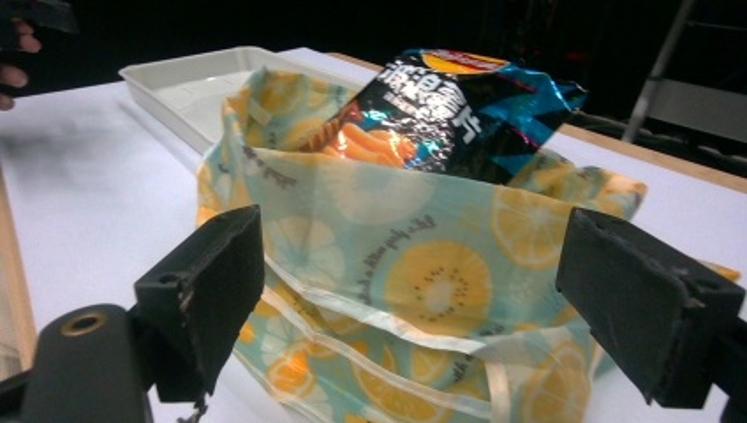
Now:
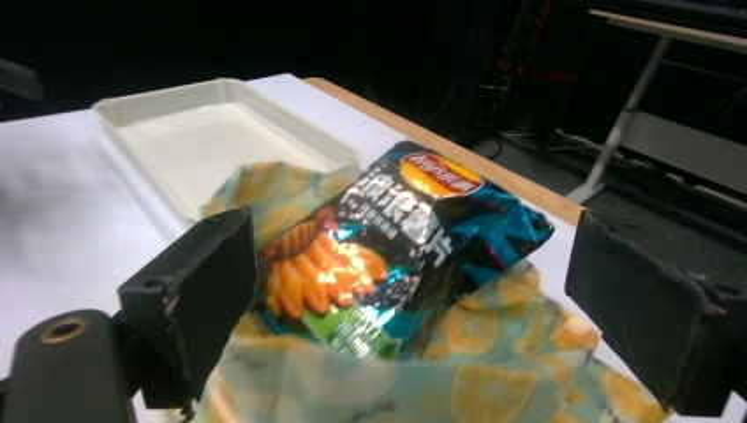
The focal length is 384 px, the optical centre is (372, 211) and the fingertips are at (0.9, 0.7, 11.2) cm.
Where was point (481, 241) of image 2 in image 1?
[511, 127]
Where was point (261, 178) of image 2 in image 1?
[283, 89]
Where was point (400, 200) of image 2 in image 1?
[424, 82]
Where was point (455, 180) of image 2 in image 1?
[479, 63]
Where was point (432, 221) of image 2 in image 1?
[458, 97]
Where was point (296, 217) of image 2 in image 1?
[320, 125]
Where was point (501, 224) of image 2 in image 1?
[530, 106]
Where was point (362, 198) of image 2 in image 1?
[385, 87]
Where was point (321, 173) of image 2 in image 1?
[342, 87]
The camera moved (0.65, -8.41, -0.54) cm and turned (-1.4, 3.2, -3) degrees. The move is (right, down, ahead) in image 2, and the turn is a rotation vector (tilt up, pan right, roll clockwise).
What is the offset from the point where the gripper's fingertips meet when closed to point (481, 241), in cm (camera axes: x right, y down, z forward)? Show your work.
In image 1: (511, 127)
Lens distortion: small
With the camera's turn undone = (511, 127) rotated by (1.4, -3.2, 3) degrees = (492, 126)
Shift in y = 126 − 241 = -115 px
Pixels from centre = 126 − 211 = -85 px
Depth = (focal length × move down − pixels from centre × move ahead) / shift = (384 × (-8.41) − (-85) × (-0.54)) / (-115) = (-3229.44 − 45.9) / (-115) = -3275.34 / (-115) = 28.5 cm
Right of the camera = (x − centre x) × depth / focal length = (481 − 372) × 28.5 / 384 = 8.1 cm
Down from the camera = (y − centre y) × depth / focal length = (241 − 211) × 28.5 / 384 = 2.2 cm
Offset = (right, down, depth) − fingertips = (8.1, 2.2, 28.5) − (0.9, 0.7, 11.2) = (7.2, 1.5, 17.3) cm
Between the fingers? no
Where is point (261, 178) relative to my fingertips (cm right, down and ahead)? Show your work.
In image 1: (283, 89)
Lens distortion: small
With the camera's turn undone = (283, 89) rotated by (1.4, -3.2, 3) degrees = (266, 72)
Shift in y = 72 − 178 = -106 px
Pixels from centre = 72 − 211 = -139 px
Depth = (focal length × move down − pixels from centre × move ahead) / shift = (384 × (-8.41) − (-139) × (-0.54)) / (-106) = (-3229.44 − 75.06) / (-106) = -3304.5 / (-106) = 31.2 cm
Right of the camera = (x − centre x) × depth / focal length = (261 − 372) × 31.2 / 384 = -9.0 cm
Down from the camera = (y − centre y) × depth / focal length = (178 − 211) × 31.2 / 384 = -2.7 cm
Offset = (right, down, depth) − fingertips = (-9.0, -2.7, 31.2) − (0.9, 0.7, 11.2) = (-9.9, -3.4, 20.0) cm
Between the fingers? no
